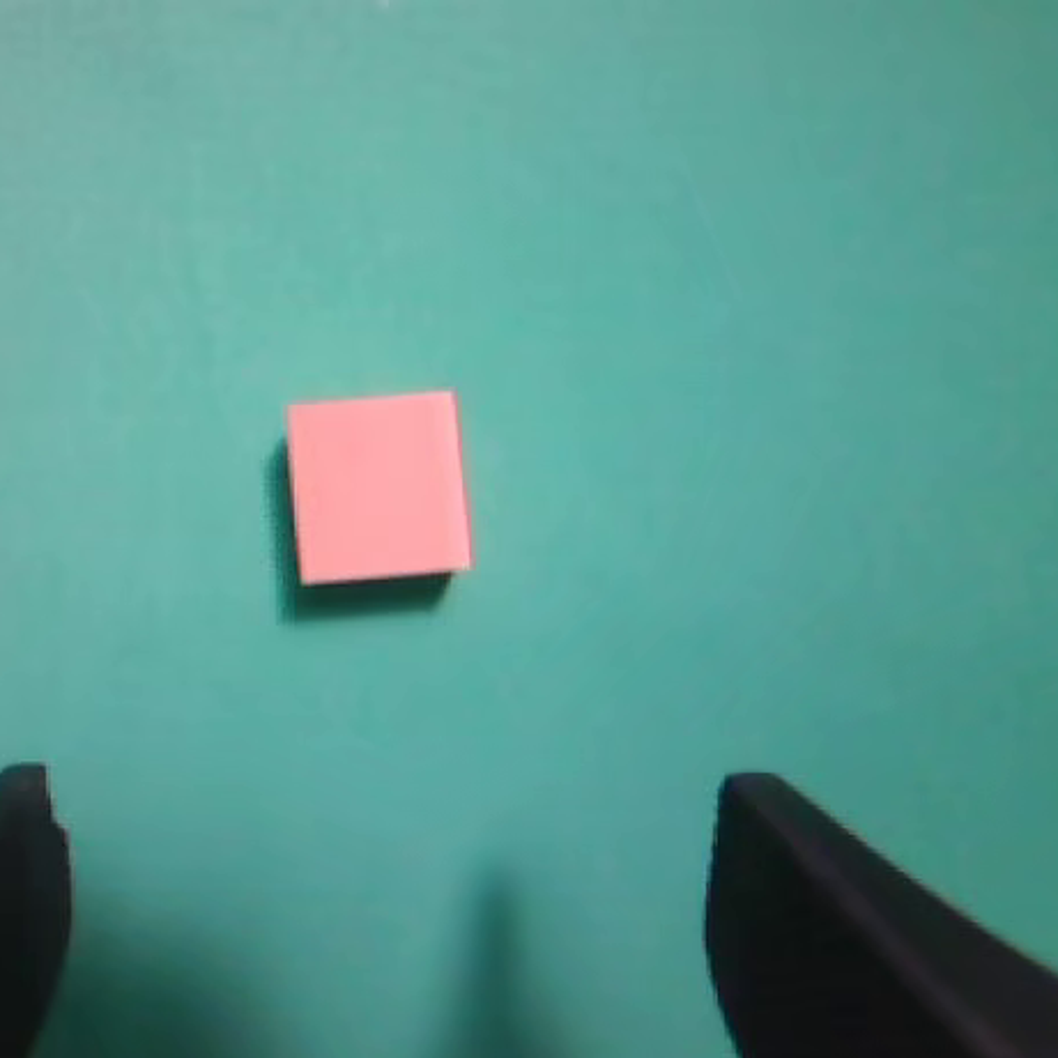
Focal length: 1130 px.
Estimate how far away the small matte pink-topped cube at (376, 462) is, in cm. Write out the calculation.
Real size ≈ 3.1 cm
Edge pixels: (371, 399), (387, 578)
Size in the image = √((387 − 371)² + (578 − 399)²) = 180 px
Depth = focal length × real size / size in the image = 1130 × 3.1 / 180 = 19.5 cm
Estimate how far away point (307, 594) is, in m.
0.219
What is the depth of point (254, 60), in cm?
22.2
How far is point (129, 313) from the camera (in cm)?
22.0
